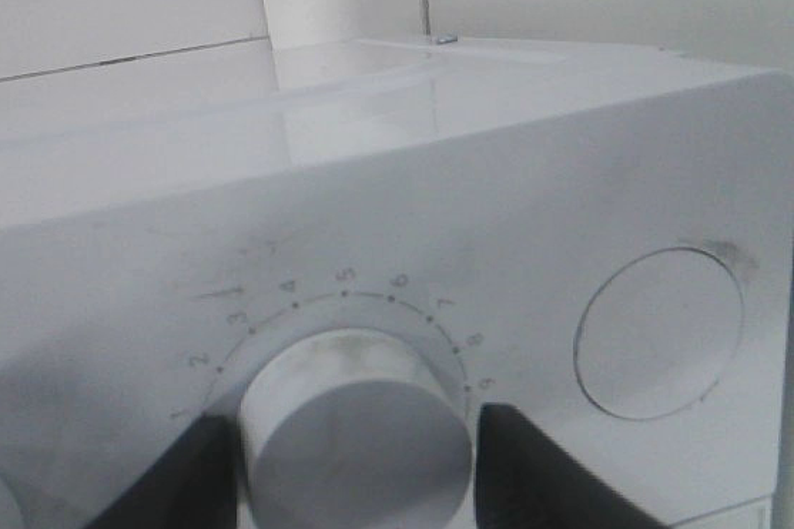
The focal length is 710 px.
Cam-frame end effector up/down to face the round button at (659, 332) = up
